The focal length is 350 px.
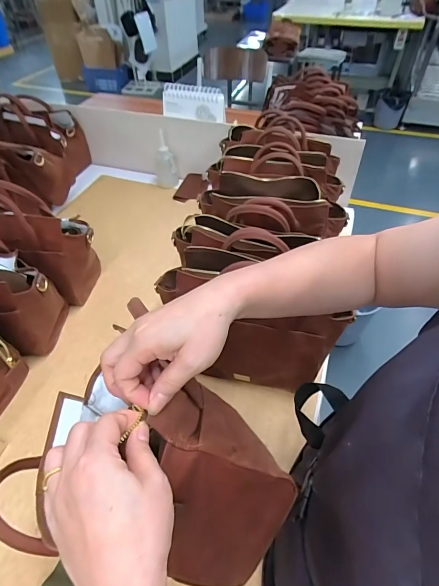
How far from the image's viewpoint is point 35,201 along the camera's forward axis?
0.65 metres

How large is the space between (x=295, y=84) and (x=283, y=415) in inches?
37.97

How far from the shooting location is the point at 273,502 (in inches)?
13.89

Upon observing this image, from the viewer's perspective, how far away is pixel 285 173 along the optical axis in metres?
0.70

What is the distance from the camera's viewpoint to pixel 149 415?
289 mm

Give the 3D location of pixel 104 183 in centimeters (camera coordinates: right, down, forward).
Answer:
(-34.8, -33.0, 105.7)

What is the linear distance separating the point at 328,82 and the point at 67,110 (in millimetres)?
755

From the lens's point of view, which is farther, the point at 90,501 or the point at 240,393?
the point at 240,393

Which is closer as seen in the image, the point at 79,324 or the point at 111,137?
the point at 79,324

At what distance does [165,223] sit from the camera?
3.155ft

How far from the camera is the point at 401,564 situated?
0.17 metres

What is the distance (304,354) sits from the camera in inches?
20.90

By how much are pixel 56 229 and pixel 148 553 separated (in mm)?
568

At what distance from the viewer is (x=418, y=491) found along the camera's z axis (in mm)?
172

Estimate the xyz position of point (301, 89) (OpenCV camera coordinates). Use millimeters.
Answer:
(240, -593, 1013)

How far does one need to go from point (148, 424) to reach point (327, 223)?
0.52 metres

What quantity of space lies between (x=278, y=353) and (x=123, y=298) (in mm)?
386

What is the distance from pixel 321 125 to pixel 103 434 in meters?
1.04

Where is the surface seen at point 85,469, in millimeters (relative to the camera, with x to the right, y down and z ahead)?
(-83, 110, 219)

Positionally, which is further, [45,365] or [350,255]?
[45,365]

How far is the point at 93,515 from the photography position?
8.17 inches

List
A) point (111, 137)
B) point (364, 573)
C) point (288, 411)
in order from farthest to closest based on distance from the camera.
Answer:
point (111, 137) → point (288, 411) → point (364, 573)

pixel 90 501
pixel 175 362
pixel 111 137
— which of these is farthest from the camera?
pixel 111 137
